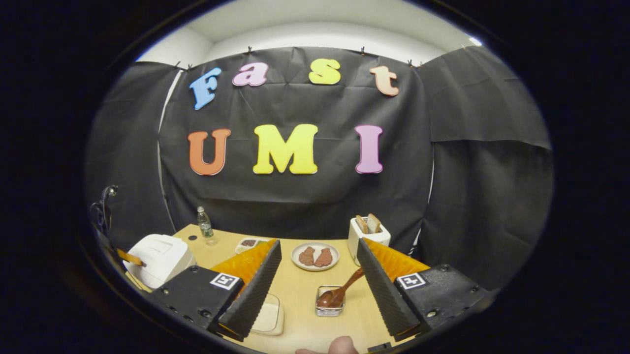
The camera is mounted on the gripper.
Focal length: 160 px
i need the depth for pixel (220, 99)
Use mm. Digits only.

748

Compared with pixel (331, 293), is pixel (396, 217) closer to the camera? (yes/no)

No

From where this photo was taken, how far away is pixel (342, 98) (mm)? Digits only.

855

